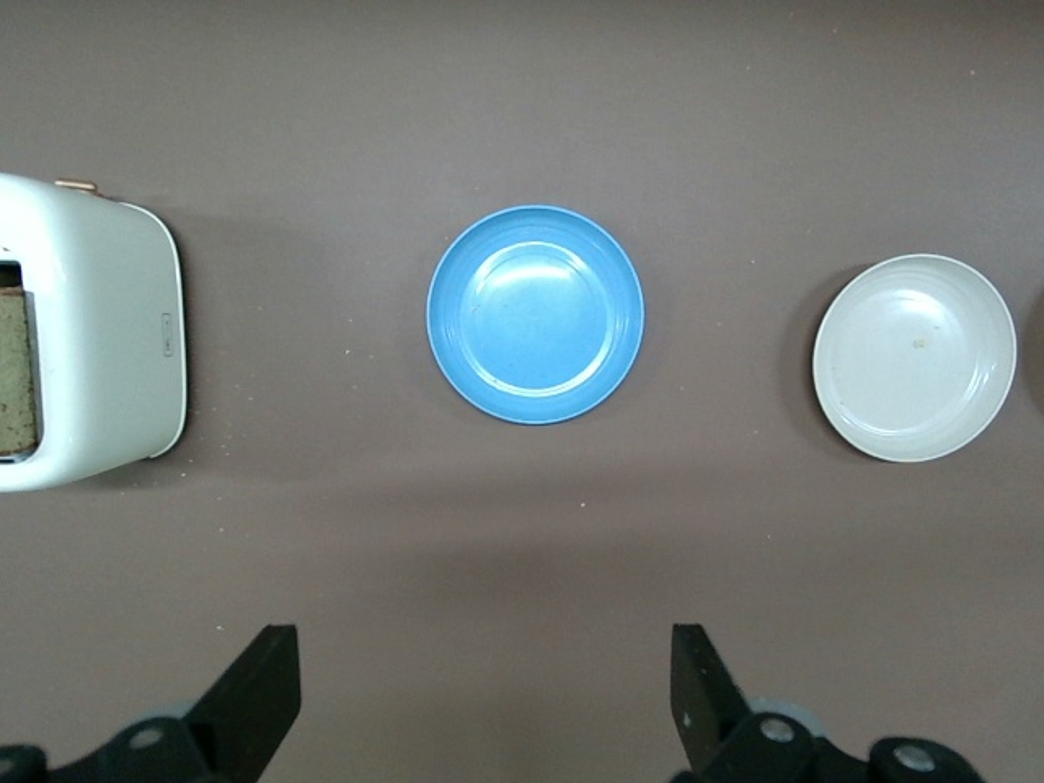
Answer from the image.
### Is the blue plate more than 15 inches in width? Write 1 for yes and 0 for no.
0

